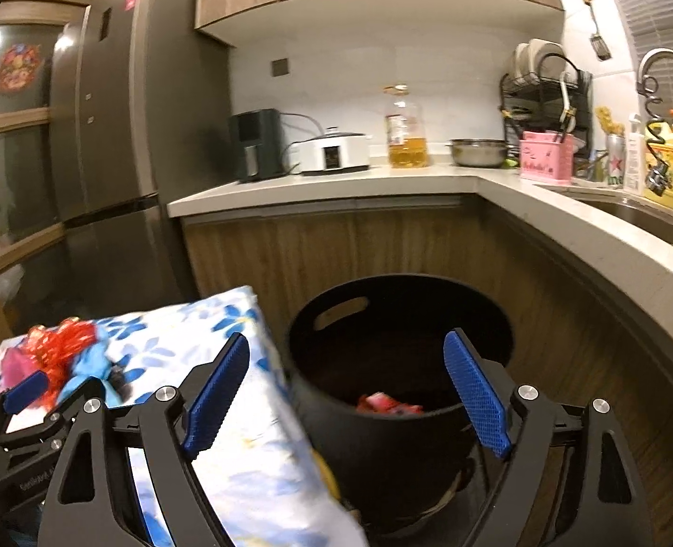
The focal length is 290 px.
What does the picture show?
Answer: A gripper with blue pads is held in front of a large black bin, beside a surface covered with a floral cloth.
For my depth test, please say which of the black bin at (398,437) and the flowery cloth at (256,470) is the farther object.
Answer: The flowery cloth.
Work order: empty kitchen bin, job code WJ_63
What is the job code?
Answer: WJ_63
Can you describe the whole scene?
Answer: A black gripper with blue pads faces a large dark bin with something red inside. To the left, crumpled colourful items lie on a white cloth with blue flowers. Behind are a pale counter with appliances and a bottle of yellow liquid, wooden cabinets and a tall grey fridge.
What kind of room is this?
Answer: A kitchen
